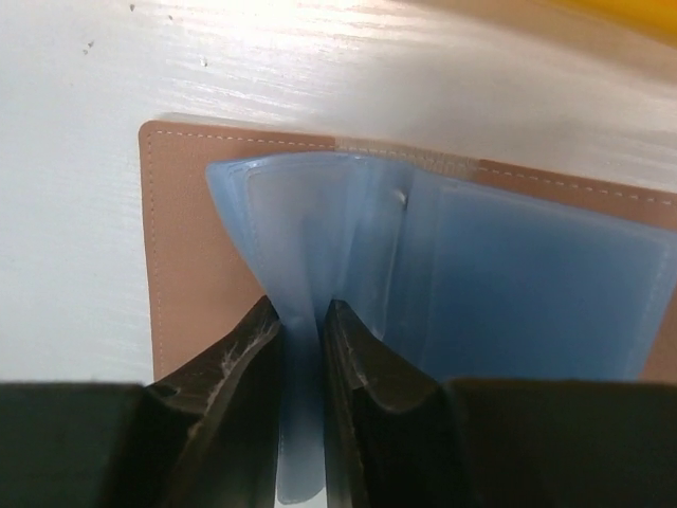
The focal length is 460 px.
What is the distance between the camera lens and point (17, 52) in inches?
5.25

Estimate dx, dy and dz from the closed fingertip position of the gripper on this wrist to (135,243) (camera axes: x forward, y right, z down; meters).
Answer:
(0.004, -0.058, -0.021)

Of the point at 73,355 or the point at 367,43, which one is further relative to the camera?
the point at 73,355

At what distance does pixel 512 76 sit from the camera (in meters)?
0.126

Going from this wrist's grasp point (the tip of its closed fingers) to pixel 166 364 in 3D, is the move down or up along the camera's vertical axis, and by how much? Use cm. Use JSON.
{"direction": "down", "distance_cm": 2.4}

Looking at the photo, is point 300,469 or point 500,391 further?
point 300,469

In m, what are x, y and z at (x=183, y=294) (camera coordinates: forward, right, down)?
(0.158, -0.055, 0.014)

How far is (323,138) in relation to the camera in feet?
0.445

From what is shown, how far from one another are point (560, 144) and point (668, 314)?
0.063 metres

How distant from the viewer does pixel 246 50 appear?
5.06 inches

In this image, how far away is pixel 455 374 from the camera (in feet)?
0.500

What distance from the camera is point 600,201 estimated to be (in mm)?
135

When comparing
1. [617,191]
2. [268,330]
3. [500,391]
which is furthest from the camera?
[617,191]

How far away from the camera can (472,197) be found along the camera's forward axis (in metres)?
0.134

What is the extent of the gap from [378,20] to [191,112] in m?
0.060

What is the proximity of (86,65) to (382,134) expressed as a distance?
9.2 centimetres

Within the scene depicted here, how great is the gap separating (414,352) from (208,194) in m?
0.084

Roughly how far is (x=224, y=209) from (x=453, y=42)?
3.22 inches

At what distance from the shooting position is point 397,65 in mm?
127

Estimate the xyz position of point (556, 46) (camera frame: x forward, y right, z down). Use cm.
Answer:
(12.3, 5.7, -5.5)

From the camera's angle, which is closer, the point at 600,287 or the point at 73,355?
the point at 600,287

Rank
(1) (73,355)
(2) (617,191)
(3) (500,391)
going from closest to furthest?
(3) (500,391) < (2) (617,191) < (1) (73,355)

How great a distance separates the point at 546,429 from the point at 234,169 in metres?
0.121

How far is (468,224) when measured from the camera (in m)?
0.136

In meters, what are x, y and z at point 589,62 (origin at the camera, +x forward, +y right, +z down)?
(0.124, 0.066, -0.051)

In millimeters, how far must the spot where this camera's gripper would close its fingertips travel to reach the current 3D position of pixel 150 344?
63

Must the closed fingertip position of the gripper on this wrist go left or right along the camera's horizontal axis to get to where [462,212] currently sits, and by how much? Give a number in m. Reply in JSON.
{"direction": "right", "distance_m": 0.048}
